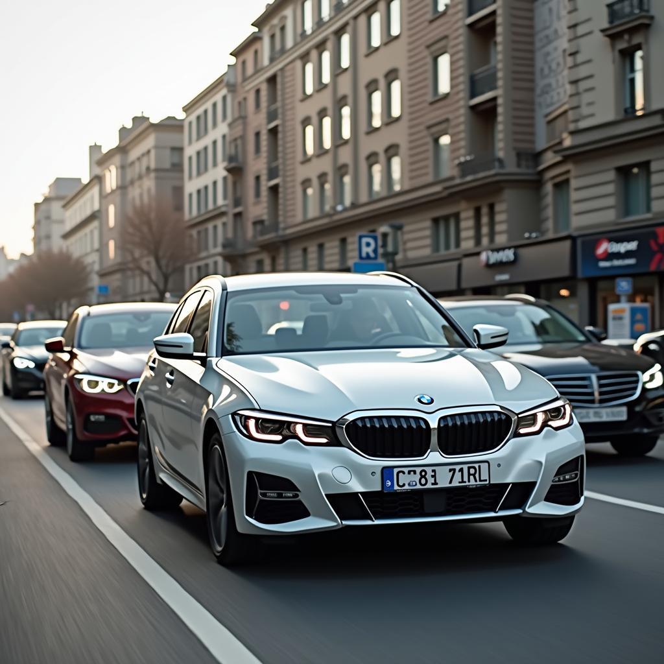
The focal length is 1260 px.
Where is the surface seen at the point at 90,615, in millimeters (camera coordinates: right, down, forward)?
(-1024, 1200, 5359)

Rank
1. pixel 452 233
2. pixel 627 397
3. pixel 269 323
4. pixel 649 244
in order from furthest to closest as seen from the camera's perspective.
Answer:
1. pixel 452 233
2. pixel 649 244
3. pixel 627 397
4. pixel 269 323

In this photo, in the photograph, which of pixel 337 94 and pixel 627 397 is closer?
pixel 627 397

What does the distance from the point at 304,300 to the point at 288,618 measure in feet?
8.92

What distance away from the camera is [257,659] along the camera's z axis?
4.48m

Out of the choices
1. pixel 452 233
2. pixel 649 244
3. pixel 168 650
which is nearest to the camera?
pixel 168 650

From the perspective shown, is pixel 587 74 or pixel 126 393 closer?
pixel 126 393

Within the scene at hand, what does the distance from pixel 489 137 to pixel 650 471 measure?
108 ft

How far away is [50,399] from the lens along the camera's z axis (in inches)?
553

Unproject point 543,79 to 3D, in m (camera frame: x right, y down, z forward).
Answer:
(6.73, -8.03, 40.22)

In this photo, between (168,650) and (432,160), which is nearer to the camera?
(168,650)

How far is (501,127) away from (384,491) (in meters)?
35.7

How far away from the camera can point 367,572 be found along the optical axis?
19.9 ft

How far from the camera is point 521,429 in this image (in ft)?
20.0

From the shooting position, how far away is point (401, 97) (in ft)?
158

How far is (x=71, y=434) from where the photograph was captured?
12289 millimetres

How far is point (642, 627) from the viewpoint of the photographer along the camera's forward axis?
4883 mm

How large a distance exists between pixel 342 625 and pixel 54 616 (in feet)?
4.16

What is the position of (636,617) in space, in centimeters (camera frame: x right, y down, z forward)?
(122, 114, 506)

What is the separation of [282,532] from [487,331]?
2386 mm

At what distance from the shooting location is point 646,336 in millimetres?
16812

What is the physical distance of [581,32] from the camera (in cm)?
3456

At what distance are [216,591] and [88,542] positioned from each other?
1.84 metres
